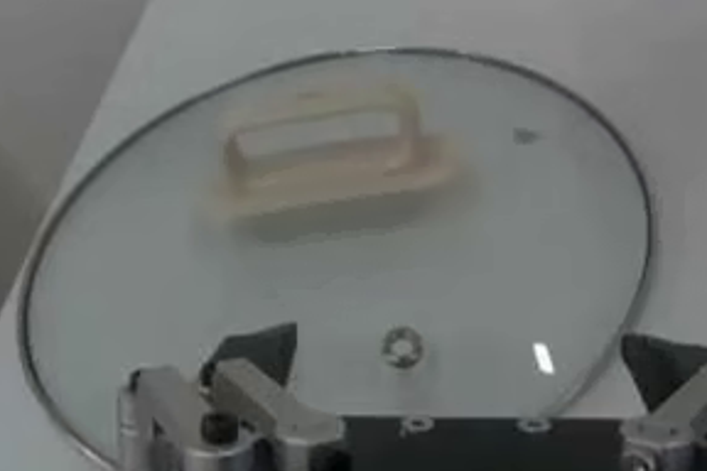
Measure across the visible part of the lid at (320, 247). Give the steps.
Physical size ≈ 27.9 cm
Opposite edges: (25, 283), (649, 209)
Apparent size = √((649 − 25)² + (283 − 209)²) = 628 px
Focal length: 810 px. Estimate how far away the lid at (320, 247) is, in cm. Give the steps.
Distance from the camera = focal length × physical size ÷ apparent size = 810 × 27.9 ÷ 628 = 36.0 cm
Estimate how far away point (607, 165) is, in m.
0.379
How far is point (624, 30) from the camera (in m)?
0.480
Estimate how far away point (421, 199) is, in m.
0.374
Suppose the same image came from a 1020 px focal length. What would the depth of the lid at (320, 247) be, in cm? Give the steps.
Distance from the camera = focal length × physical size ÷ apparent size = 1020 × 27.9 ÷ 628 = 45.3 cm
